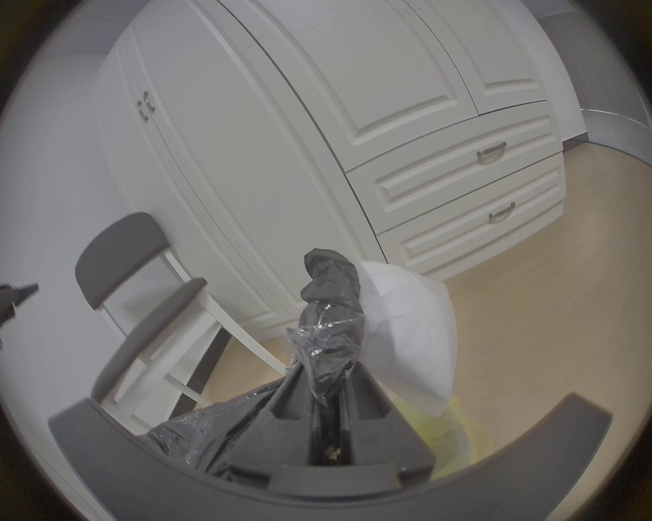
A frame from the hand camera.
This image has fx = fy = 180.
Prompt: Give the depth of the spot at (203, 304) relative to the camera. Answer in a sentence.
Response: The image puts the spot at (203, 304) at a depth of 0.310 meters.

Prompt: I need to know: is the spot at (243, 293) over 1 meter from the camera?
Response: no

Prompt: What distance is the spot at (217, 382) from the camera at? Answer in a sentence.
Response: The camera sees the spot at (217, 382) at a depth of 0.662 meters.

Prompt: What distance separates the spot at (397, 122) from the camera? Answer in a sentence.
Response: The spot at (397, 122) lies at roughly 0.326 meters from the camera.

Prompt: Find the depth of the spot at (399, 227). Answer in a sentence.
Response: Seen from the camera, the spot at (399, 227) lies at a depth of 0.449 meters.

